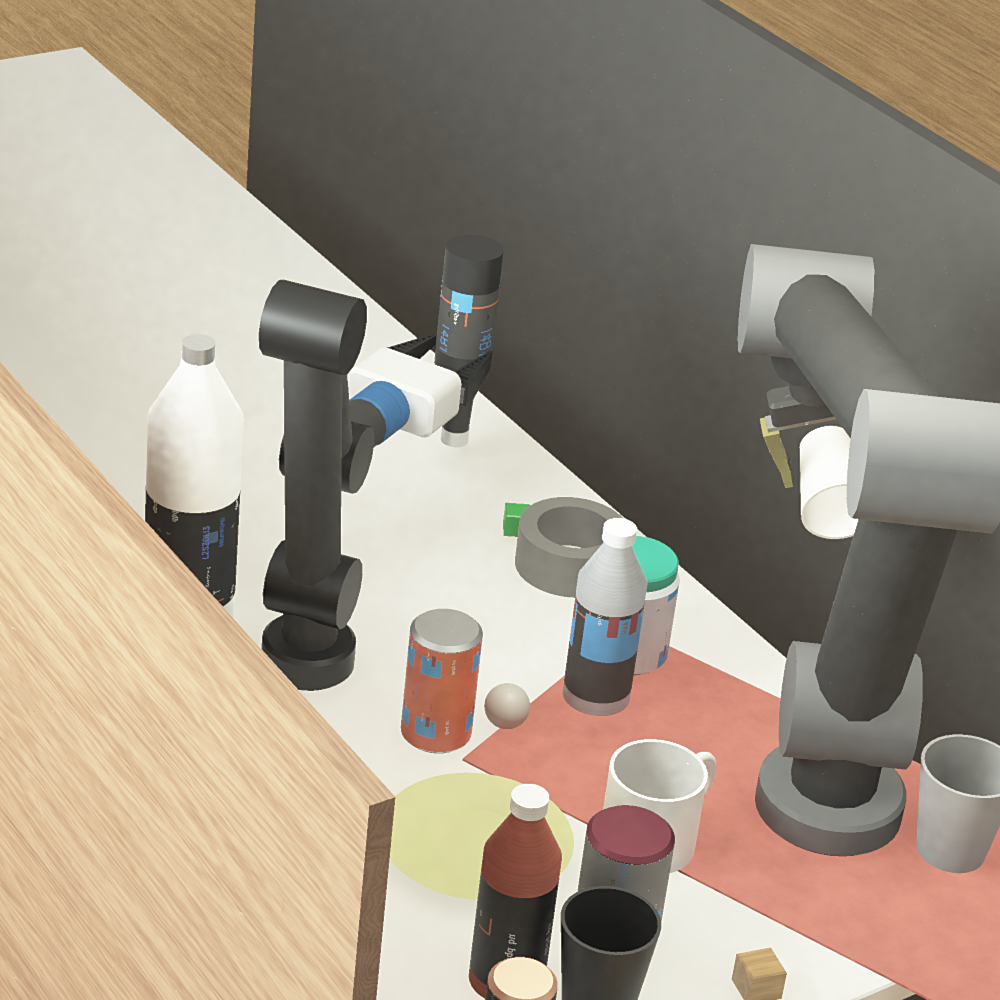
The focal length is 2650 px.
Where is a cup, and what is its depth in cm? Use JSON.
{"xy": [958, 802], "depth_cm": 229.5}
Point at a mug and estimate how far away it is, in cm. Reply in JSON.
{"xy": [663, 787], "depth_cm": 235.8}
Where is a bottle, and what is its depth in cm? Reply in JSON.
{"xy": [467, 316], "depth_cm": 273.9}
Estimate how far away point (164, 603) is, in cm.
192.6
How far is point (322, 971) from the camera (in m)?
1.84
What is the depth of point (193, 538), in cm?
245.7
